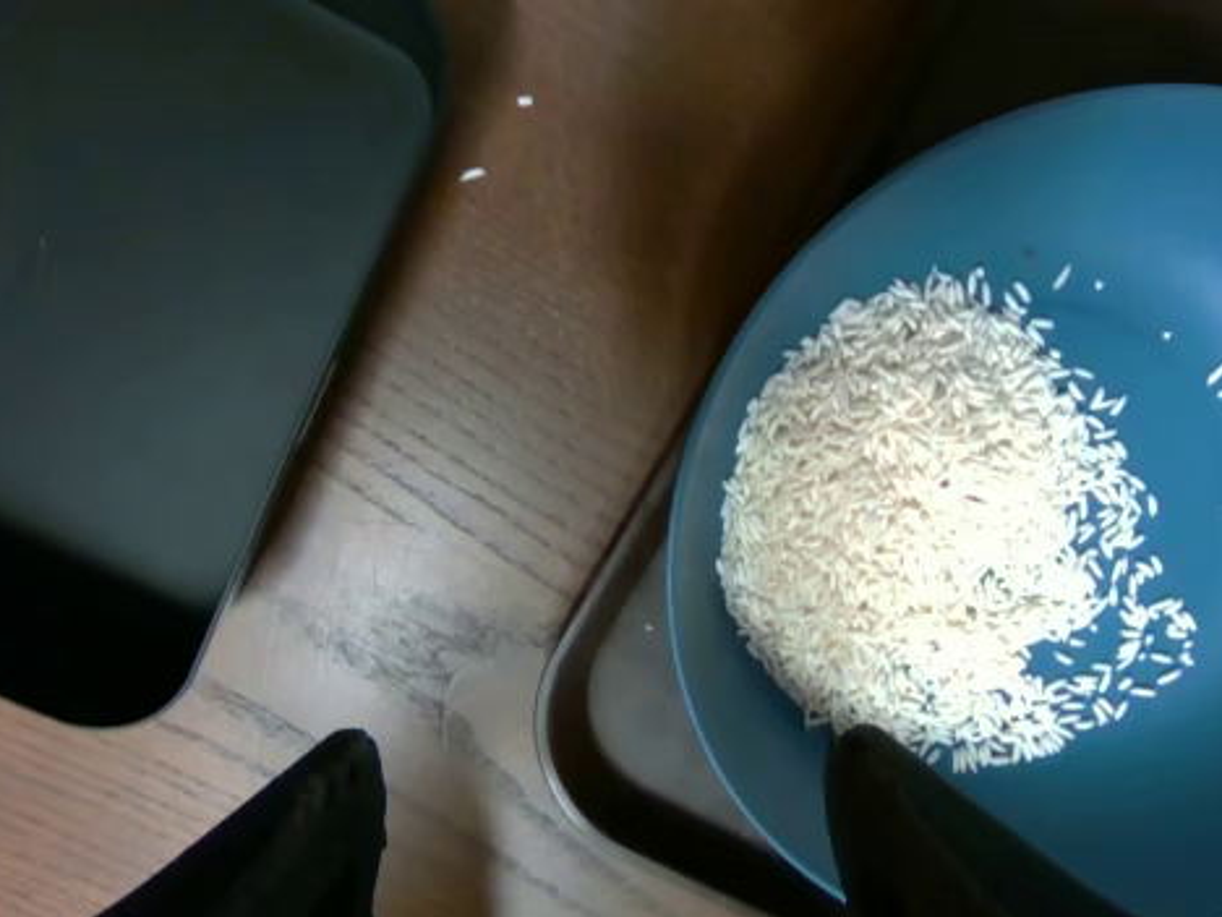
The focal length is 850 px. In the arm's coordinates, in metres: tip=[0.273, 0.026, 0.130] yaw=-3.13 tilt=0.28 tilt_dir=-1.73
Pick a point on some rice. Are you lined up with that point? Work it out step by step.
Rice: pixel (923, 484)
Spot straight below the gripper: (578, 501)
Gap right in the image ~ 0.090 m
Gap up in the image ~ 0.007 m
Image right, in the arm's axes = (cos(yaw), sin(yaw)) = (cos(-3.13), sin(-3.13)) = (-1.000, -0.012)
Image up, in the arm's axes = (-sin(yaw), cos(yaw)) = (0.012, -1.000)
Move = gap right * image right + gap up * image up = 0.090 * (-1.000, -0.012) + 0.007 * (0.012, -1.000) = (-0.090, -0.008) m
New position = tip + move = (0.273, 0.026) + (-0.090, -0.008) = (0.183, 0.018) m
Length of the move = sqrt((-0.090)**2 + (-0.008)**2) = 0.090 m
Lined up (within 0.02 m)? 0.090 >= 0.02, so no
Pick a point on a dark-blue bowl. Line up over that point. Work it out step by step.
Dark-blue bowl: pixel (1218, 199)
Spot straight below the gripper: (578, 501)
Gap right in the image ~ 0.150 m
Gap up in the image ~ 0.078 m
Image right, in the arm's axes = (cos(yaw), sin(yaw)) = (cos(-3.13), sin(-3.13)) = (-1.000, -0.012)
Image up, in the arm's axes = (-sin(yaw), cos(yaw)) = (0.012, -1.000)
Move = gap right * image right + gap up * image up = 0.150 * (-1.000, -0.012) + 0.078 * (0.012, -1.000) = (-0.149, -0.080) m
New position = tip + move = (0.273, 0.026) + (-0.149, -0.080) = (0.124, -0.054) m
Length of the move = sqrt((-0.149)**2 + (-0.080)**2) = 0.169 m
Already lined up (within 0.02 m)? 0.169 >= 0.02, so no
